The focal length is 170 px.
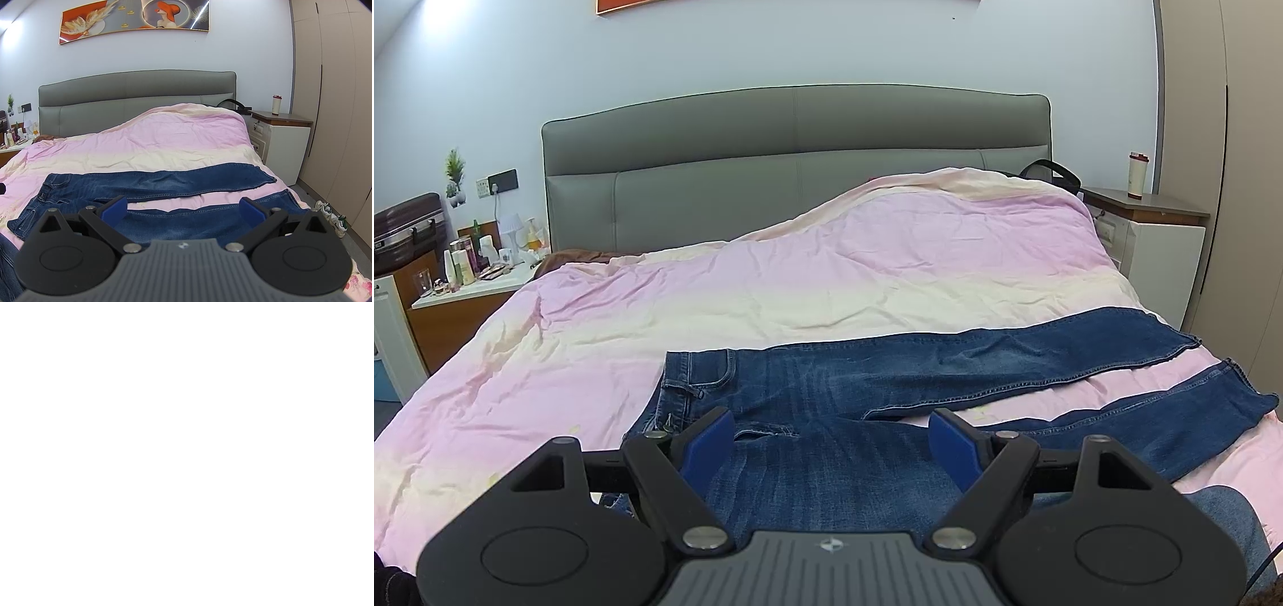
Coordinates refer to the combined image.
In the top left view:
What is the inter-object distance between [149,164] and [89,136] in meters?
0.612

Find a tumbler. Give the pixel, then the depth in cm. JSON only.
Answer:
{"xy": [277, 104], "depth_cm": 144.3}

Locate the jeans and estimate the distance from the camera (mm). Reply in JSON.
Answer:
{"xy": [151, 183], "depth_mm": 655}

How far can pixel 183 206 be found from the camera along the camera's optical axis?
54.5cm

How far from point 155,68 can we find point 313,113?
1628 millimetres

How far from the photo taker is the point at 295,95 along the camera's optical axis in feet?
5.409

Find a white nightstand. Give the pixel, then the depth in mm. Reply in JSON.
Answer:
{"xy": [286, 139], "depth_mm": 1397}

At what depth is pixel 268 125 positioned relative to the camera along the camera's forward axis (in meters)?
1.356

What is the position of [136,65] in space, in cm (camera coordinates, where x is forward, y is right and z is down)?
(136.8, -45.8, -82.7)

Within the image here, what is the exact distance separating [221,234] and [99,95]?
1411mm

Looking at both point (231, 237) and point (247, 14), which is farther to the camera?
point (247, 14)

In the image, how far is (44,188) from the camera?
0.556 metres

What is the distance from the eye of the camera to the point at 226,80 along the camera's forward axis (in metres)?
1.460

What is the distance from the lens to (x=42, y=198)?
1.669ft

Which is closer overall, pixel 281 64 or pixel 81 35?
pixel 81 35

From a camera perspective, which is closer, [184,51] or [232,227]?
[232,227]

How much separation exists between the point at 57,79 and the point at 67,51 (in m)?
0.309

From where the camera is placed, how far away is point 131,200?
56.1cm

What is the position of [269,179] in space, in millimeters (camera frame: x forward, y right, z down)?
(700, 361, 99)

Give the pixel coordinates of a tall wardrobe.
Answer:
[337, 93]

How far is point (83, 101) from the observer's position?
128.6 cm
